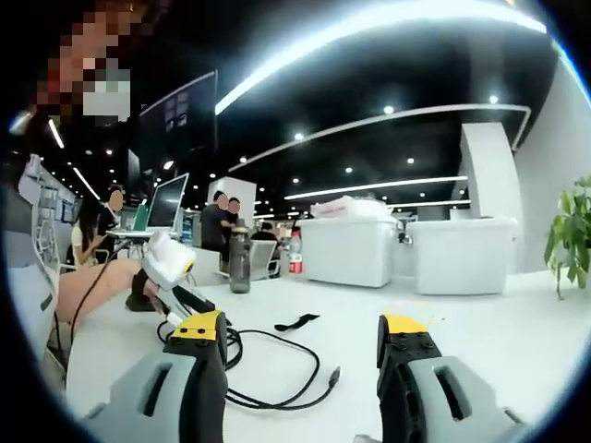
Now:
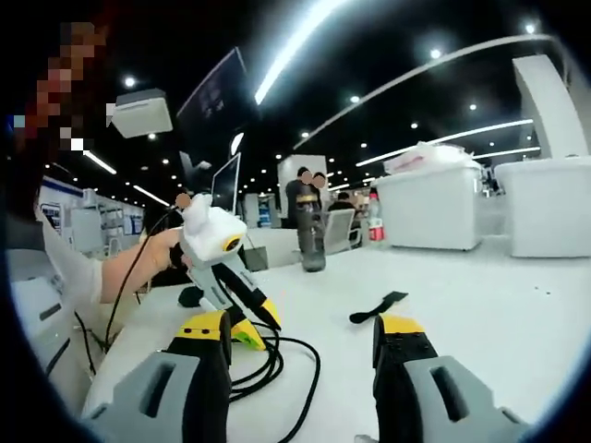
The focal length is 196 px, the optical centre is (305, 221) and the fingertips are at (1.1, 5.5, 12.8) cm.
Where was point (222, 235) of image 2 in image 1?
[182, 262]
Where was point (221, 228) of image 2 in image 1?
[180, 256]
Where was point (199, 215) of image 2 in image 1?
[165, 247]
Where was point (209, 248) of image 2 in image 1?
[174, 273]
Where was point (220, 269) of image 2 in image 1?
[177, 289]
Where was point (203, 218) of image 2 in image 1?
[168, 249]
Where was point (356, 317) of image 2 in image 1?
[280, 327]
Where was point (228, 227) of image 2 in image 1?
[185, 254]
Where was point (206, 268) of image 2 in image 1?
[170, 289]
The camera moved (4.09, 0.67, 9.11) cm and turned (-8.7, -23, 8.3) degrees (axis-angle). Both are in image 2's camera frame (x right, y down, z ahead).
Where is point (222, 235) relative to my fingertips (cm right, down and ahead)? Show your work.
Match in image 1: (182, 262)
Lens distortion: too large to triangulate
Depth by eye ≈ 21.4 cm
Right of the camera ≈ -9.8 cm
Down from the camera ≈ 1.6 cm
Offset = (right, down, depth) − fingertips = (-9.8, 1.6, 21.4) − (1.1, 5.5, 12.8) = (-10.9, -3.9, 8.6) cm
Between the fingers? no
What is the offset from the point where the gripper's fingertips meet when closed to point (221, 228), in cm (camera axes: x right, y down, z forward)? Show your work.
Match in image 1: (180, 256)
Lens distortion: too large to triangulate
Depth by eye ≈ 21.7 cm
Right of the camera ≈ -10.1 cm
Down from the camera ≈ 0.8 cm
Offset = (right, down, depth) − fingertips = (-10.1, 0.8, 21.7) − (1.1, 5.5, 12.8) = (-11.2, -4.7, 8.9) cm
Between the fingers? no
